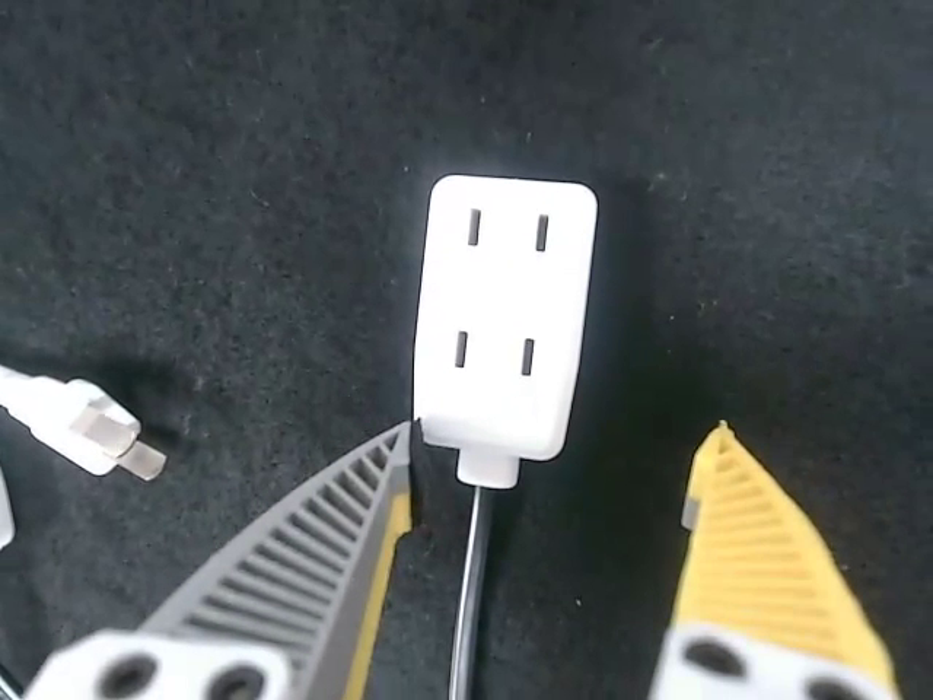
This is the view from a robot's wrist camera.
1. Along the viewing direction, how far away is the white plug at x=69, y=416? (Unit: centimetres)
14.2
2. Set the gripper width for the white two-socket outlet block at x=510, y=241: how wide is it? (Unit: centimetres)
3.0
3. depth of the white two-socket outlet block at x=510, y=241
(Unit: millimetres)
118
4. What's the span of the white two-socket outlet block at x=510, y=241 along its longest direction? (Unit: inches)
2.2
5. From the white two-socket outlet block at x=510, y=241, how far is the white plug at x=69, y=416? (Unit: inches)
4.0
